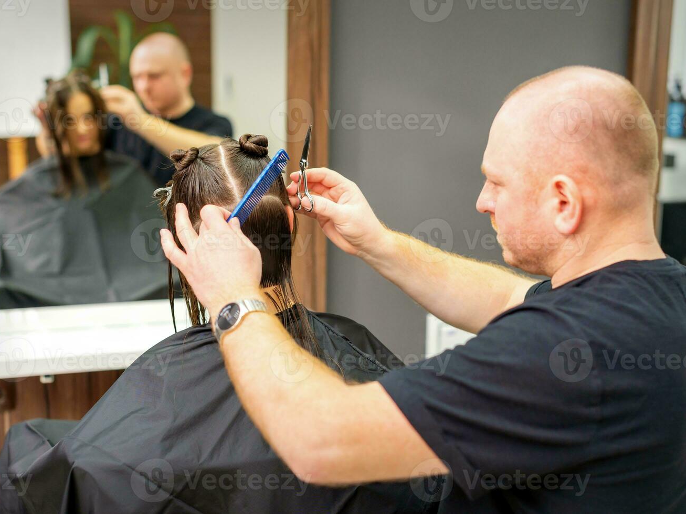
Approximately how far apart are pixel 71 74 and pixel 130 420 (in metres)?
1.24

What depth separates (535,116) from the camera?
1.21m

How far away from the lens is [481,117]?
258cm

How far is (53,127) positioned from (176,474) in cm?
133

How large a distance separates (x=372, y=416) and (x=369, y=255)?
799 millimetres

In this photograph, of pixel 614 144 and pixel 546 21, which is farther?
pixel 546 21

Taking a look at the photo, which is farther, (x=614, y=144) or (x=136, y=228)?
(x=136, y=228)

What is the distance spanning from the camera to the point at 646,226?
1192 millimetres

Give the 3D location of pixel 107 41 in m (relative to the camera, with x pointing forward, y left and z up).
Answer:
(2.15, 0.76, 0.69)

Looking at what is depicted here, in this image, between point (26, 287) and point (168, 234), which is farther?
point (26, 287)

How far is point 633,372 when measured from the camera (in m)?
1.05

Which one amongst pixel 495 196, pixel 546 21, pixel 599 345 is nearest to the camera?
pixel 599 345

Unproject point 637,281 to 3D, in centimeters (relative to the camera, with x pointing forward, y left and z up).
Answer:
(113, -49, -4)

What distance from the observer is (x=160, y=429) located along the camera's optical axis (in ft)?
4.62

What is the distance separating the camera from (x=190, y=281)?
4.08 ft

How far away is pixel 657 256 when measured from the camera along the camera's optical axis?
47.4 inches

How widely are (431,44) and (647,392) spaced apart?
174cm

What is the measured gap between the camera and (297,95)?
2.35m

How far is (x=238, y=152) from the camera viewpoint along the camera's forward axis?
1559mm

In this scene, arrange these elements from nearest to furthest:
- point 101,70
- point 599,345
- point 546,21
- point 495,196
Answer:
point 599,345 → point 495,196 → point 101,70 → point 546,21

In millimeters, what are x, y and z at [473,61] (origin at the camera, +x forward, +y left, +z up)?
(2539, -486, 731)

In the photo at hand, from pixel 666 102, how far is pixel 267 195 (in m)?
1.89

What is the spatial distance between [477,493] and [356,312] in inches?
61.1
